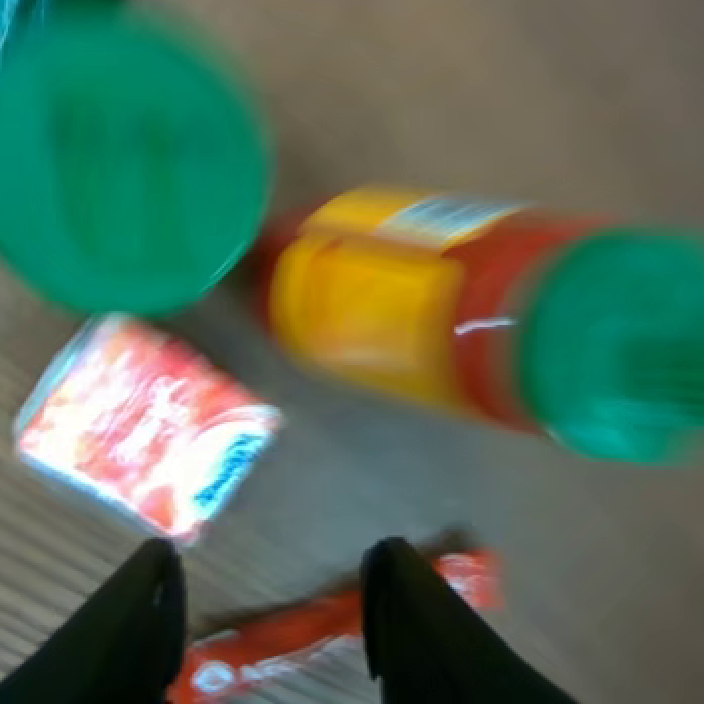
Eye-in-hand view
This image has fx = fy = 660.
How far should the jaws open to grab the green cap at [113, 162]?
0.063 m
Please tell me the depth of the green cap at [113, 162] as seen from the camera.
0.141 m
